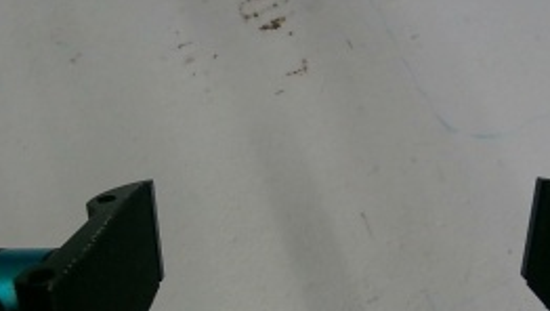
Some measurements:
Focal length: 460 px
From the look of it, the spot at <118, 49> is 278 millimetres from the camera.
The distance between the lens and the spot at <414, 196> is 250 millimetres.
The camera's distance to the spot at <154, 5> is greater than its distance to the spot at <443, 236> by 42 millimetres.
